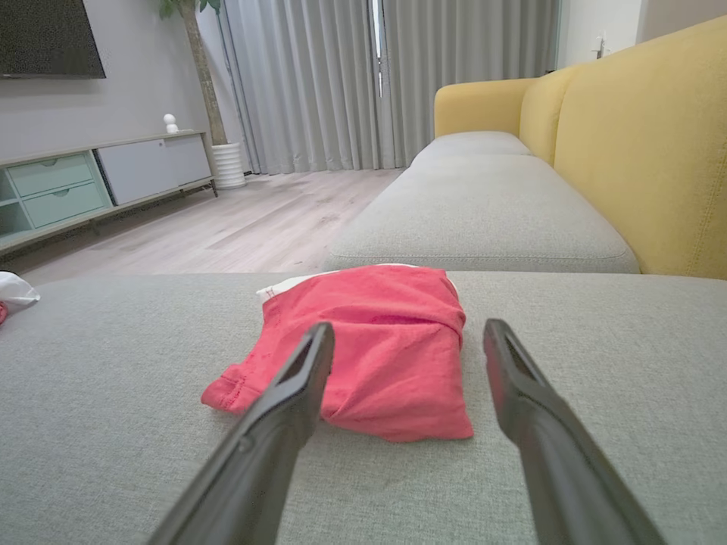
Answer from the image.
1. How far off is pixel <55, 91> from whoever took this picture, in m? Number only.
2.361
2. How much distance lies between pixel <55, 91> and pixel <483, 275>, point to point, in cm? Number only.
291.9
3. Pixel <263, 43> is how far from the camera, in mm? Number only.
3673
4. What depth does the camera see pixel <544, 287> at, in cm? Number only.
38.7
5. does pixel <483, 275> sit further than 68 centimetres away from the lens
Nope.
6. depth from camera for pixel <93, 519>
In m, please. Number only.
0.208
